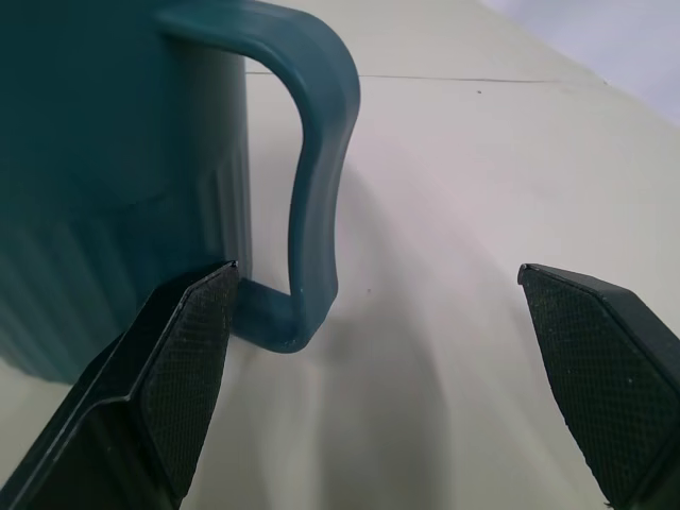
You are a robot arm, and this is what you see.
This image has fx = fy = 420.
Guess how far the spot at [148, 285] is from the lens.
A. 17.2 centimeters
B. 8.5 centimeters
B

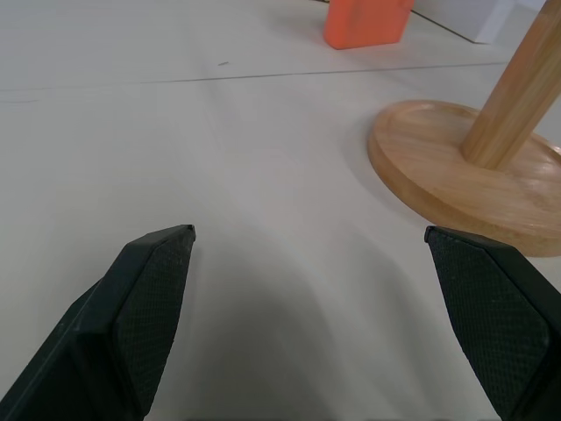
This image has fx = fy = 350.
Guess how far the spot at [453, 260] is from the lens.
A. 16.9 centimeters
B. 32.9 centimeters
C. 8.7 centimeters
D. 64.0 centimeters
C

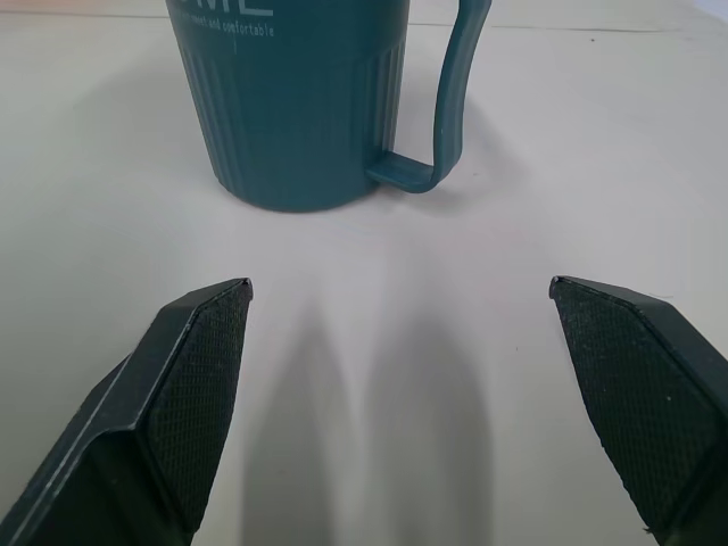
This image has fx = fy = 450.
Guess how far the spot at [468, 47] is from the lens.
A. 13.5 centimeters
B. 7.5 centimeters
A

